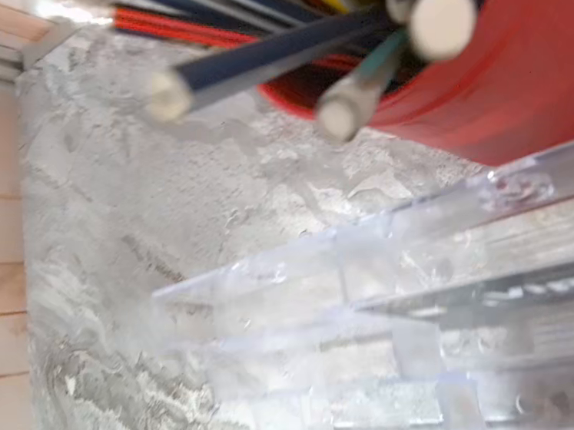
depth of the spot at x=484, y=44 ... 115 millimetres.
the spot at x=459, y=357 depth from viewpoint ... 223 millimetres.
less depth (the spot at x=433, y=110 vs the spot at x=277, y=51) ... The spot at x=277, y=51.
farther of the spot at x=205, y=216 and the spot at x=469, y=117 ... The spot at x=205, y=216.
the spot at x=18, y=87 depth from viewpoint ... 596 millimetres.
the spot at x=469, y=117 distance from the spot at x=433, y=110 ... 17 millimetres.
